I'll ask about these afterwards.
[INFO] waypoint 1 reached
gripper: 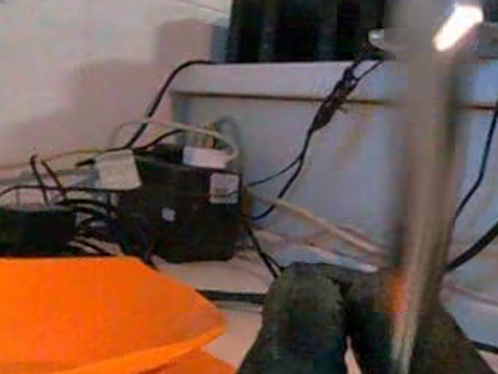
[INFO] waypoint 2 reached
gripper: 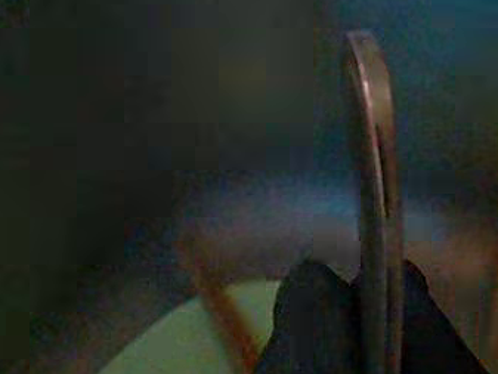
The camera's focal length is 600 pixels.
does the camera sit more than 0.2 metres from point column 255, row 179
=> Yes
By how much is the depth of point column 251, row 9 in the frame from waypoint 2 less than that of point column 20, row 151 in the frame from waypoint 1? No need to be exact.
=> 0.48 metres
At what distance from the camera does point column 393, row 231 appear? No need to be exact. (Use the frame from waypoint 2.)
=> Around 0.06 metres
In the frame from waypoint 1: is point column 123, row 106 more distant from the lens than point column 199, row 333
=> Yes
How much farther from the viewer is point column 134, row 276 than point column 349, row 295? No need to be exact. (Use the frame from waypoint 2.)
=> Around 0.20 metres
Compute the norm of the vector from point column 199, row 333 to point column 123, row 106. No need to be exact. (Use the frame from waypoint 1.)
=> Around 0.59 metres
